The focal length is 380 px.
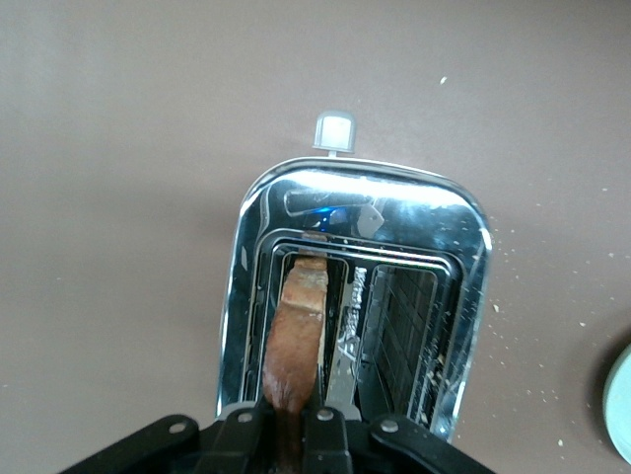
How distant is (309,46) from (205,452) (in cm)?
35.7

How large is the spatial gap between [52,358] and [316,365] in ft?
1.386

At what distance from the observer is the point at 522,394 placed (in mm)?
429

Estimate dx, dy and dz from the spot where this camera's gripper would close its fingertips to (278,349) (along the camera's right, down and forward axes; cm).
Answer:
(-0.4, -2.4, -2.8)

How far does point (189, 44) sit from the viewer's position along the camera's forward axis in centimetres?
36.3

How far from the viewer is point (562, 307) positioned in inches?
16.15

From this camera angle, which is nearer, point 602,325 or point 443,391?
point 443,391

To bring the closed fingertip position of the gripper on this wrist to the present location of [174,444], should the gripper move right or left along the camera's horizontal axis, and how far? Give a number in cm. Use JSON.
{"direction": "left", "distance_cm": 2.9}

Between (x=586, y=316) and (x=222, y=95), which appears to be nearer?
(x=222, y=95)

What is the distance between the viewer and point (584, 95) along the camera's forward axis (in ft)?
1.215

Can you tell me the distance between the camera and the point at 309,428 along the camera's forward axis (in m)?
0.111

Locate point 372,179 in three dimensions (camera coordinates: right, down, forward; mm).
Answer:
(29, -33, 207)

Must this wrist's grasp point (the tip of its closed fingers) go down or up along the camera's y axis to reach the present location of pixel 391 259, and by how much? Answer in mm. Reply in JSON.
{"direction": "up", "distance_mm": 52}

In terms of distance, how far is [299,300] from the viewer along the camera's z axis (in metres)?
0.160

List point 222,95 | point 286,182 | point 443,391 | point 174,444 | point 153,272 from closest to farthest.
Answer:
point 174,444 → point 286,182 → point 443,391 → point 222,95 → point 153,272

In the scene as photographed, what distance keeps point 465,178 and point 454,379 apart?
226mm

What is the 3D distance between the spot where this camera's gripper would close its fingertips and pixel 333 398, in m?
0.078

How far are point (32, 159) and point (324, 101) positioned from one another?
0.302 meters

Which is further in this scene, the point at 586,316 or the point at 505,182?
the point at 586,316

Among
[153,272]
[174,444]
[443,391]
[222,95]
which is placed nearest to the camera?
[174,444]

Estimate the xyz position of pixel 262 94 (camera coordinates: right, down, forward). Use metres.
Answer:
(-0.055, -0.143, 0.372)

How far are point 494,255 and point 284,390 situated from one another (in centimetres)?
33.8

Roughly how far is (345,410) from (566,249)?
34.8 centimetres

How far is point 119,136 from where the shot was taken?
0.380 metres

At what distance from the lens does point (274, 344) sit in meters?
0.139

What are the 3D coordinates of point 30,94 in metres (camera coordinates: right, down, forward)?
(-0.284, -0.144, 0.372)

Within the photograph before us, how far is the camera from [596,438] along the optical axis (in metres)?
0.437
